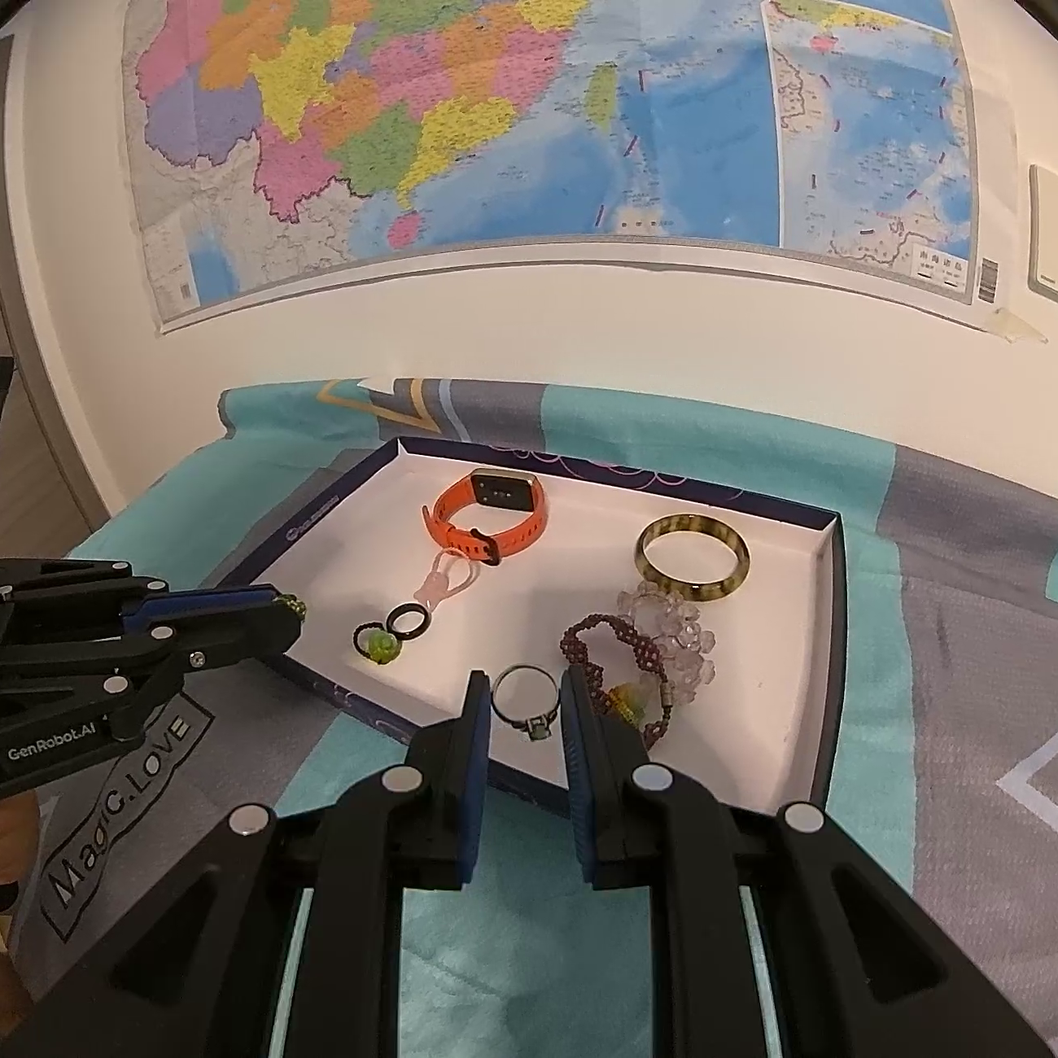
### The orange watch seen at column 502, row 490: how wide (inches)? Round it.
3 inches.

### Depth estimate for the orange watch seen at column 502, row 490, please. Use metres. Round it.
0.30 metres.

